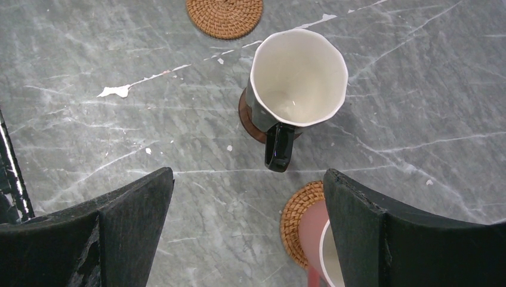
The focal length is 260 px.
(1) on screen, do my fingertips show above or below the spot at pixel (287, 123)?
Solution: below
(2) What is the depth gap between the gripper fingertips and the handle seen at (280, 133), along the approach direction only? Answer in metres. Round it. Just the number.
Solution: 0.06
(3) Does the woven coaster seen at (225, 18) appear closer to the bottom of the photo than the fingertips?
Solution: nope
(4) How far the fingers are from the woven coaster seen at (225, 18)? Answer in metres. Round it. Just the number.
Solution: 0.26
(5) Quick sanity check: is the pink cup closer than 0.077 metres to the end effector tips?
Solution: nope
